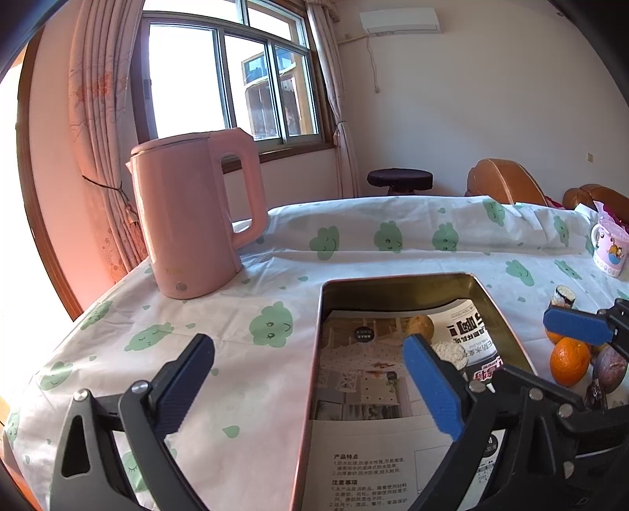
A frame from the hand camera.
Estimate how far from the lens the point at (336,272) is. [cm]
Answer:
31.1 centimetres
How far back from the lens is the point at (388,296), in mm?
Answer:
218 millimetres
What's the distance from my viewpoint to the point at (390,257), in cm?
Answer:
32.2 centimetres
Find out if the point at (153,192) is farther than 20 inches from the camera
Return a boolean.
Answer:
false
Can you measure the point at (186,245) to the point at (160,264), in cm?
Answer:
5.2 centimetres
